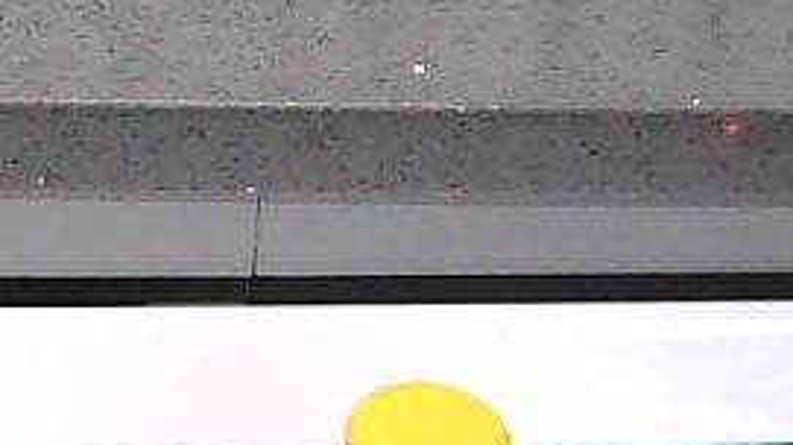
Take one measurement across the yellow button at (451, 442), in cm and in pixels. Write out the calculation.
Real size ~ 3.6 cm
Opposite edges: (346, 442), (510, 442)
Size in pixels = 510 - 346 = 164 px
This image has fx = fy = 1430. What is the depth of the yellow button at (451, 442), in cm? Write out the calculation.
Depth = focal length * real size / size in pixels = 1430 * 3.6 / 164 = 31.4 cm
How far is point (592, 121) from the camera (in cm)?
56.7
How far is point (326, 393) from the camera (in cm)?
56.8
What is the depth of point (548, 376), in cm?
58.3
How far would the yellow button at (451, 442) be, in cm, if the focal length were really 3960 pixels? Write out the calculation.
Depth = focal length * real size / size in pixels = 3960 * 3.6 / 164 = 86.9 cm
